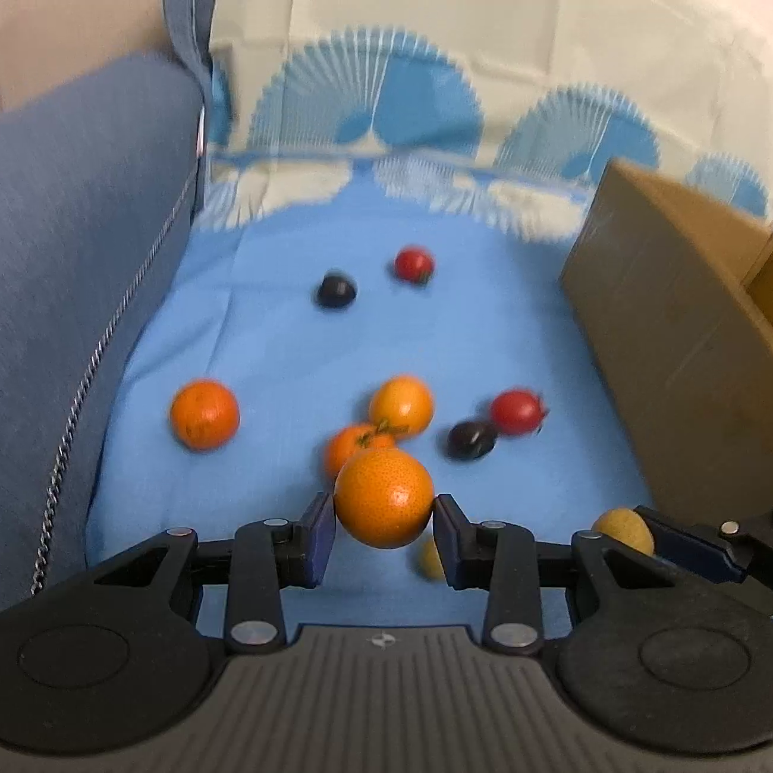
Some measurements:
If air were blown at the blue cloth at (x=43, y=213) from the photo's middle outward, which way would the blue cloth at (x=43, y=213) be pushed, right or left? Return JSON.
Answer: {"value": "left"}
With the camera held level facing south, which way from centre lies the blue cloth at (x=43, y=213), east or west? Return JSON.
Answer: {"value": "east"}
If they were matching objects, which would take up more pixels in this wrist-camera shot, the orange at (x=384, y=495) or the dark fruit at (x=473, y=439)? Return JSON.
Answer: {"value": "the orange"}
